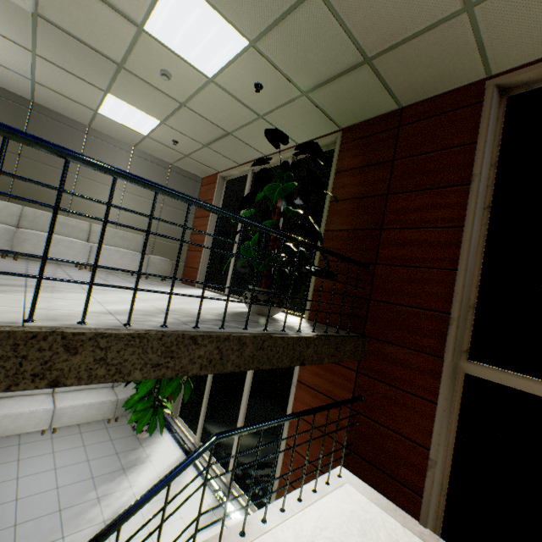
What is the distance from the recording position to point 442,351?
3021 millimetres

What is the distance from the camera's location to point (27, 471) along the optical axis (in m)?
4.69

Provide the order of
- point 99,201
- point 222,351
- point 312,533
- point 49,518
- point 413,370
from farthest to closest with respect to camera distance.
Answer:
point 49,518 → point 413,370 → point 312,533 → point 222,351 → point 99,201

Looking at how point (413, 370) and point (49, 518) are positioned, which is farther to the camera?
point (49, 518)

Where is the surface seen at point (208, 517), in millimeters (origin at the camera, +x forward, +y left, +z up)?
(4477, 1028, -4064)

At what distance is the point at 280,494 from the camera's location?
426cm

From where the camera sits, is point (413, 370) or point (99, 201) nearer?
point (99, 201)

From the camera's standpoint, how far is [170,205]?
7.78m

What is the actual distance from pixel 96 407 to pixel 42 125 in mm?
6329

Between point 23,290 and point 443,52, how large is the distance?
479 cm

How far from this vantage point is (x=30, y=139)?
1402 mm

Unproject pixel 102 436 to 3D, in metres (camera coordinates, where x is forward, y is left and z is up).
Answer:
(5.95, 3.71, -3.63)

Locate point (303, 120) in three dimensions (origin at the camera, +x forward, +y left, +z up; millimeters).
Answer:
(4602, -554, 2552)

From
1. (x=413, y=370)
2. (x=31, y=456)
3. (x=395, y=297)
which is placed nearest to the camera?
(x=413, y=370)

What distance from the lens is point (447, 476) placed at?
115 inches

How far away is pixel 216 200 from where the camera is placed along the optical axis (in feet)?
24.7

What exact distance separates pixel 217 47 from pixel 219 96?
93 cm

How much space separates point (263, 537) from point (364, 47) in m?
5.06

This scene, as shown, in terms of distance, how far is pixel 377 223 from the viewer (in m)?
3.86

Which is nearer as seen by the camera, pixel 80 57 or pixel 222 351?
pixel 222 351

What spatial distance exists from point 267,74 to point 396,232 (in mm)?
2805

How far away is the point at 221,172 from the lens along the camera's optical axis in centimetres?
755

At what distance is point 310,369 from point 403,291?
6.10 feet
